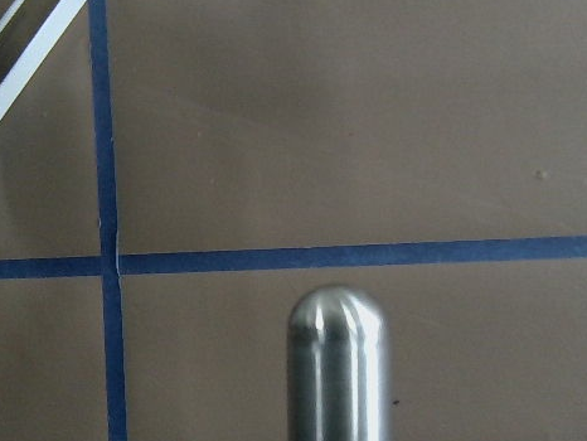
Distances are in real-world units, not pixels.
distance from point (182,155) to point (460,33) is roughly 14.3 cm
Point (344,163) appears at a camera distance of 27.5 cm.
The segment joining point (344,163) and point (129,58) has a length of 12.0 cm.
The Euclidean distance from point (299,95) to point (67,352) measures 17.2 cm.
